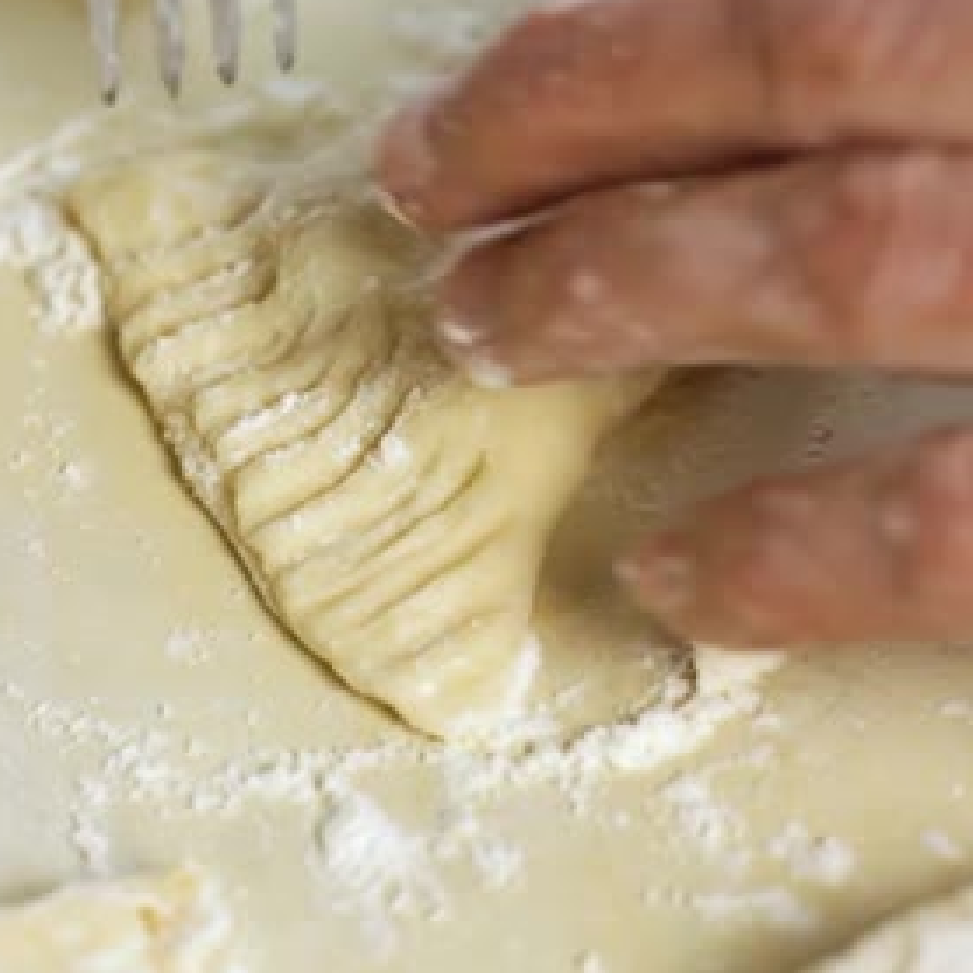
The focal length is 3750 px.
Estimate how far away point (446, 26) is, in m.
0.414
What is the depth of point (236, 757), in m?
0.349
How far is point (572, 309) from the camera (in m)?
0.339
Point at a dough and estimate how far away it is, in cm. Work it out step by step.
Position in the image: (344, 425)
Opposite edges: (141, 166), (526, 684)
Span in the image = sqrt((526 - 141)**2 + (684 - 166)**2) = 645 px
Real span ~ 6.3 cm
Depth = focal length * real span / span in the image = 3750 * 6.3 / 645 = 36.6 cm
